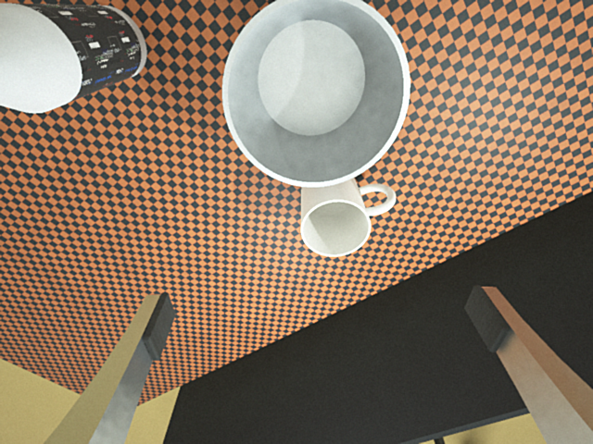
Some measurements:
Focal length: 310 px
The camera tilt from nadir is 34 degrees.
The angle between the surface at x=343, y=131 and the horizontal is 72 degrees.
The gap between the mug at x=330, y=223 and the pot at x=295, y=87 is 1 inch.
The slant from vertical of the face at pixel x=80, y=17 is 0 degrees.
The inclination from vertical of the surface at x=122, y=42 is 0 degrees.
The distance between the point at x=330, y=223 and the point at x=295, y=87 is 7 inches.
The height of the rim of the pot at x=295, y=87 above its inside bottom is 4 inches.
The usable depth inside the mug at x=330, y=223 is 4 inches.
